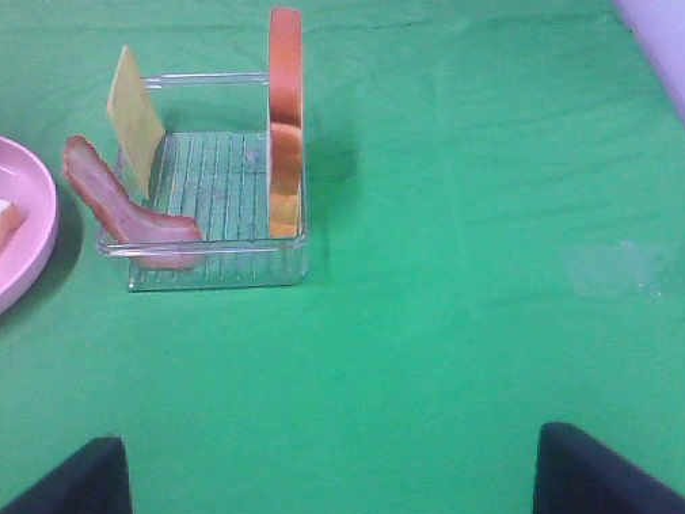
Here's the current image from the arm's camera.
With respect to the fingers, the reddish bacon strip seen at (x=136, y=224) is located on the left.
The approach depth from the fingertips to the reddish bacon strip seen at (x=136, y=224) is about 13.3 inches.
